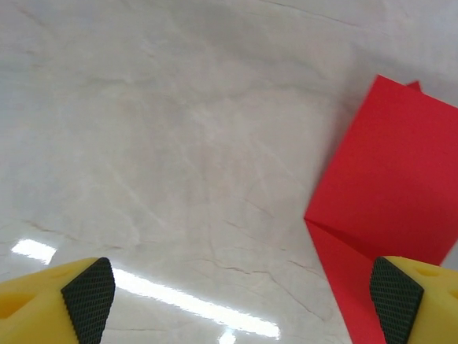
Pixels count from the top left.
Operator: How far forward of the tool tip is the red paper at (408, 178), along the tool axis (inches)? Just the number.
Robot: 3.7
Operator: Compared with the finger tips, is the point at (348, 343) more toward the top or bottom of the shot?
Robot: bottom
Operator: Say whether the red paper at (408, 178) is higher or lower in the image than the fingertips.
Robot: higher
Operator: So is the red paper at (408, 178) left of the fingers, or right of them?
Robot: right
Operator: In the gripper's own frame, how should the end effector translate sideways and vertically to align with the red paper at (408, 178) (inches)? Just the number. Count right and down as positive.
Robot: [4.1, 0.9]
